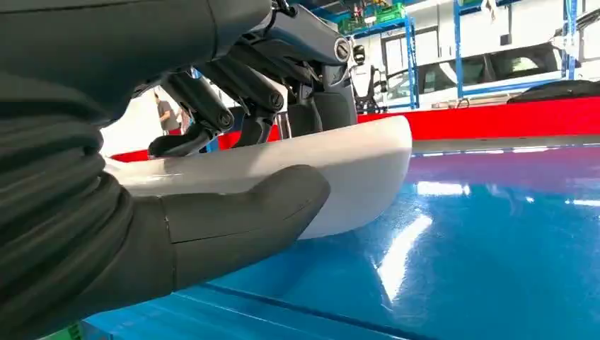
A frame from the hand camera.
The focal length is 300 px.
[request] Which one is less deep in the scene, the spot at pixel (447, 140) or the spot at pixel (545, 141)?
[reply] spot at pixel (545, 141)
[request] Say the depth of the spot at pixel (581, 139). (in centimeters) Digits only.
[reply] 36.1
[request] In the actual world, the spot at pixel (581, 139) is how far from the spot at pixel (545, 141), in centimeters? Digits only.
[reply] 3.3
